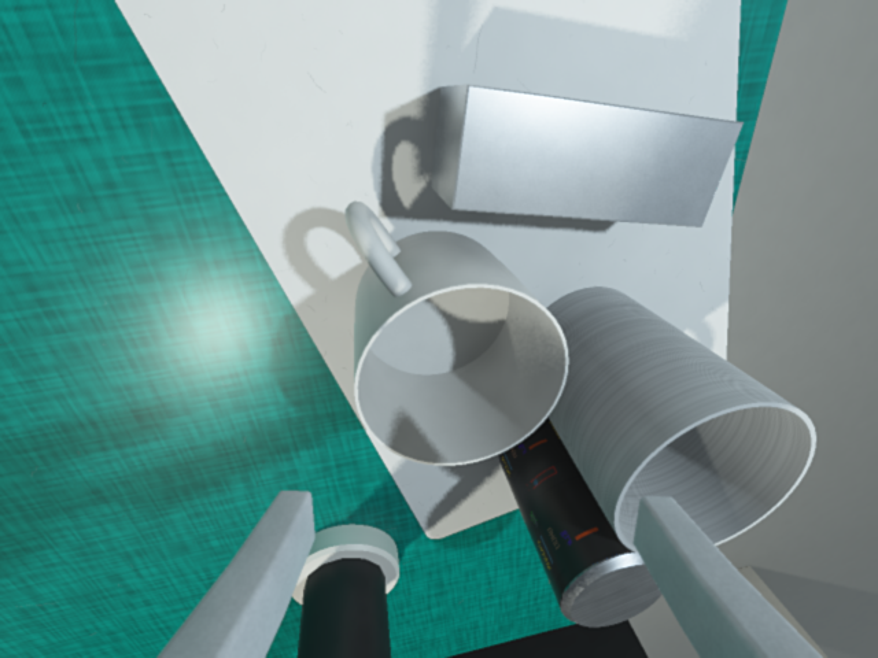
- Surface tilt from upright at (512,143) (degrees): 90
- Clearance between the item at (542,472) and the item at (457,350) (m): 0.071
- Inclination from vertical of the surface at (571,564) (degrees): 0
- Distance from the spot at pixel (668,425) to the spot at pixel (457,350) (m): 0.135
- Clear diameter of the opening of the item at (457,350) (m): 0.097
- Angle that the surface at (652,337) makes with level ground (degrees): 88
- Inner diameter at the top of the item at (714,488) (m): 0.094
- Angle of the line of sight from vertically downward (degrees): 31
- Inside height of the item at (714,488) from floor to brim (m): 0.121
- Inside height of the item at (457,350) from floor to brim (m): 0.078
